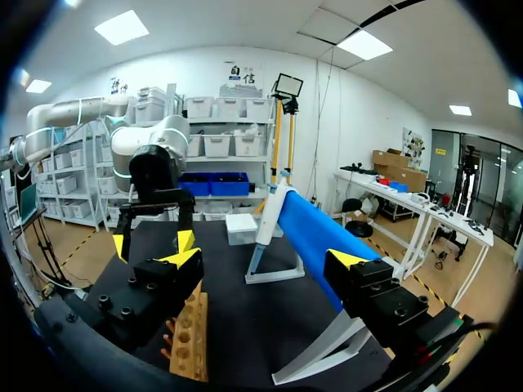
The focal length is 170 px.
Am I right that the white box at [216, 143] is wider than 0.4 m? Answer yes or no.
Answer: No
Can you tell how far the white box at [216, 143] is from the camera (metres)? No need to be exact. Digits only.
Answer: 1.6
